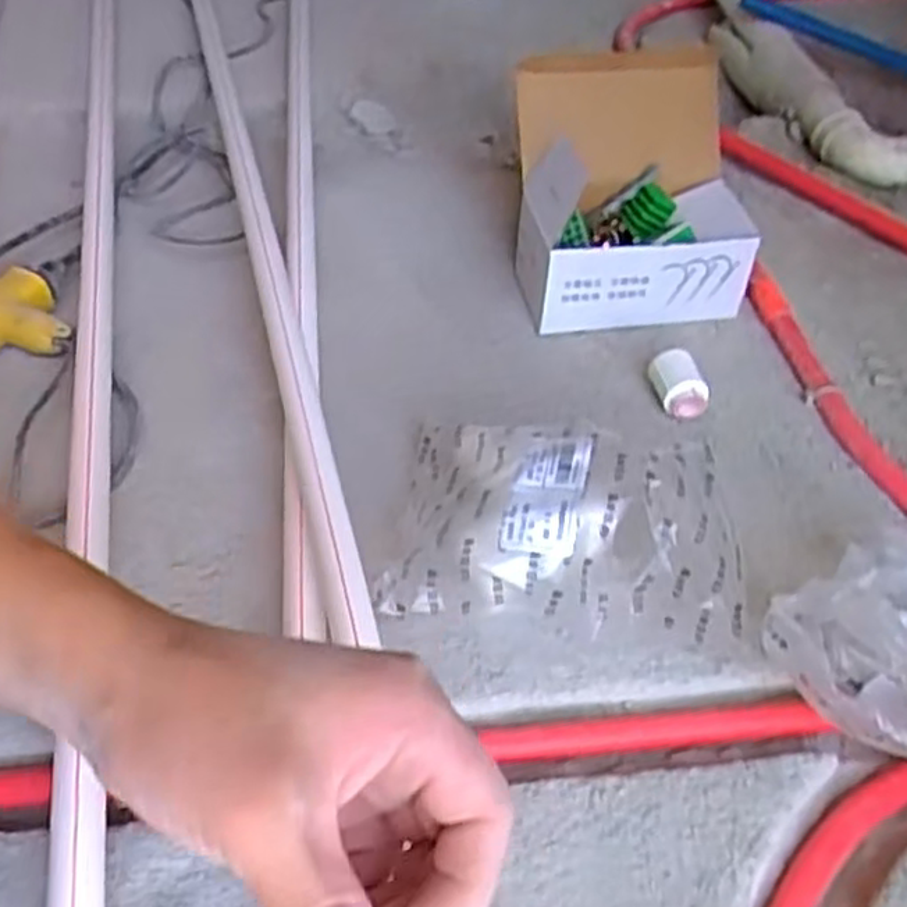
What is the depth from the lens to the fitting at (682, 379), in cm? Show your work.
Edge pixels: (662, 351), (696, 417)
Actual size across the line of sight: about 5.8 cm
Size in pixels = sqrt((696 - 662)^2 + (417 - 351)^2) = 74 px
Focal length: about 910 px
Depth = focal length * actual size / size in pixels = 910 * 5.8 / 74 = 71.3 cm
